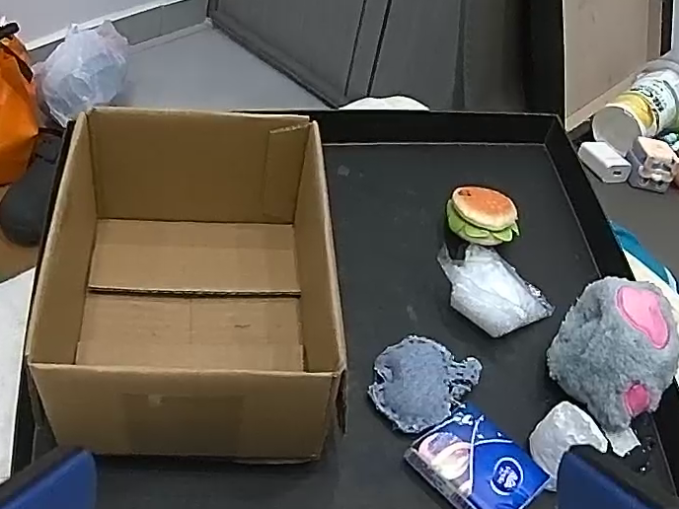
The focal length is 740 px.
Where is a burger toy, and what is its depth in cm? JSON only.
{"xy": [482, 214], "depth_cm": 51.4}
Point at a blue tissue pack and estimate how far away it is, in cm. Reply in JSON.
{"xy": [475, 470], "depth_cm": 40.3}
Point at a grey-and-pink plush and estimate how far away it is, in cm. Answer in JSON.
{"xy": [615, 352], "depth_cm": 41.7}
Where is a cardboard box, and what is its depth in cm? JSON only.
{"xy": [187, 298], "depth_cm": 47.3}
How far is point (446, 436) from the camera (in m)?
0.416
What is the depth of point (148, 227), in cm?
50.5
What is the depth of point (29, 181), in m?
1.120
